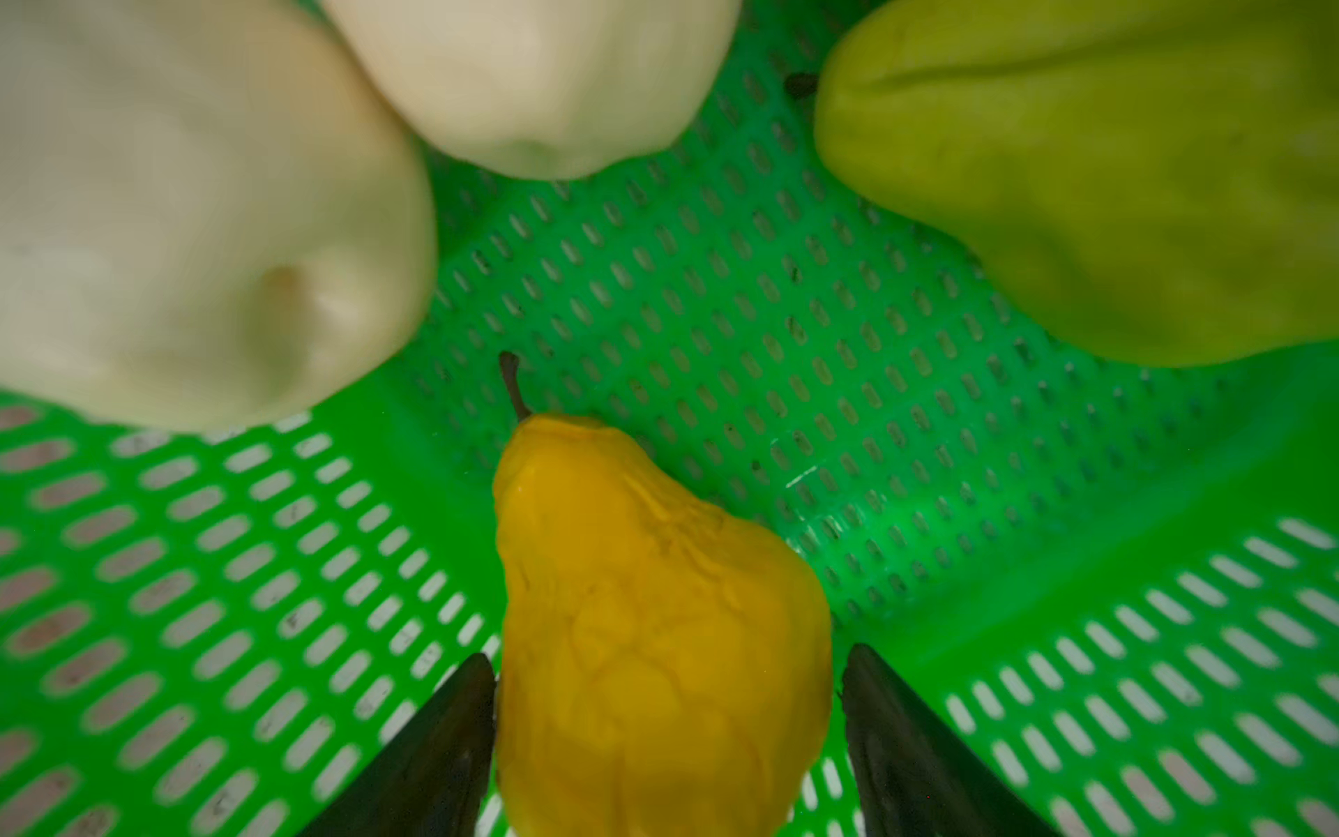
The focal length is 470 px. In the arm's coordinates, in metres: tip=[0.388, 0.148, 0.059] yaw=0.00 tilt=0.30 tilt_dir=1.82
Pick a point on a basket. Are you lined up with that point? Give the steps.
Basket: pixel (1062, 524)
Where the gripper would land: (666, 676)
Offset right in the picture ≈ 0.101 m
Offset up in the picture ≈ 0.018 m
Picture right, in the arm's axes = (cos(yaw), sin(yaw)) = (cos(0.00), sin(0.00)) = (1.000, 0.000)
Picture up, in the arm's axes = (-sin(yaw), cos(yaw)) = (0.000, 1.000)
Move = offset right × picture right + offset up × picture up = 0.101 × (1.000, 0.000) + 0.018 × (0.000, 1.000) = (0.101, 0.018) m
Target = tip + move = (0.388, 0.148) + (0.101, 0.018) = (0.489, 0.166) m
Length of the move = √(0.101² + 0.018²) = 0.103 m
Lined up (within 0.02 m)? 0.103 ≥ 0.02, so no
